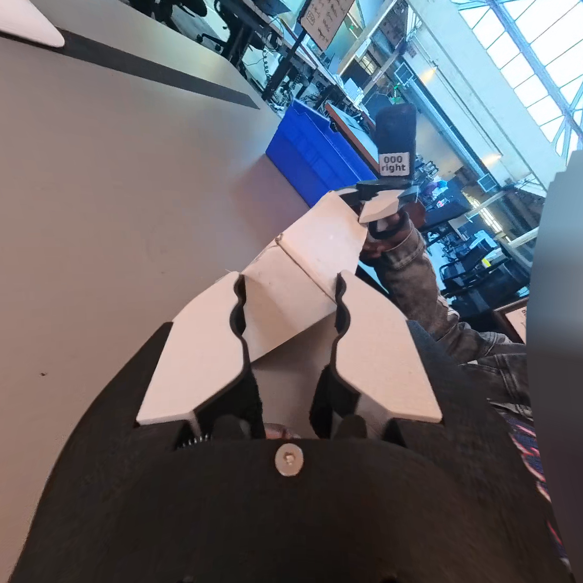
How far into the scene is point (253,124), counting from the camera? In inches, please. That's 20.9 in.
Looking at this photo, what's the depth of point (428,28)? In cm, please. The camera is 498.5 cm from point (428,28).
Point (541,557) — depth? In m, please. Point (541,557) sits about 0.041 m away.
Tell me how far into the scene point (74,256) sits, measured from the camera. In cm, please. 15.9 cm or so.
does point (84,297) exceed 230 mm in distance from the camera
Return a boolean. false
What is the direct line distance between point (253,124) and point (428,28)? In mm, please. Around 7292 mm.
